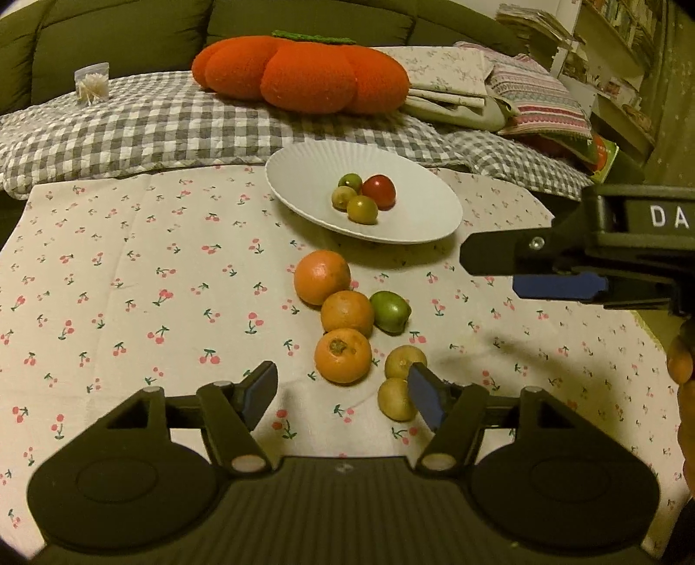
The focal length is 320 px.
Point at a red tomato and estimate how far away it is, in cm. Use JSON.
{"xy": [377, 187], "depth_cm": 33.5}
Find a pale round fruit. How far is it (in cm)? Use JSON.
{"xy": [394, 403], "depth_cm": 17.8}
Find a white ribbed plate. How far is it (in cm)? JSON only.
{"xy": [302, 173], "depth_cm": 34.3}
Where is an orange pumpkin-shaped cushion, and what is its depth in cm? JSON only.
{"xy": [307, 77], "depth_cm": 34.1}
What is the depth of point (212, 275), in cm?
24.4
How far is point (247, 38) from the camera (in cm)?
36.1
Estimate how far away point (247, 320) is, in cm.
22.1
